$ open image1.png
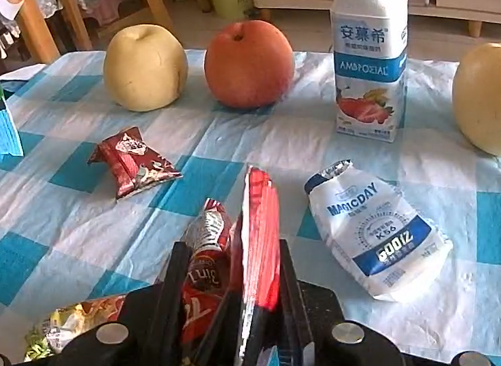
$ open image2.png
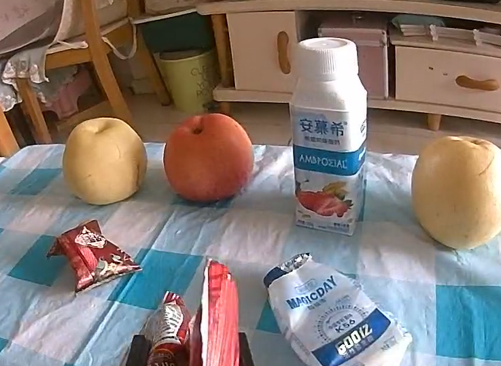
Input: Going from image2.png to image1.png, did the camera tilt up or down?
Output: down
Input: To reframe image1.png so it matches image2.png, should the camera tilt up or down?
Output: up
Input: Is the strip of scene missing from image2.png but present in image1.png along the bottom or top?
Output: bottom
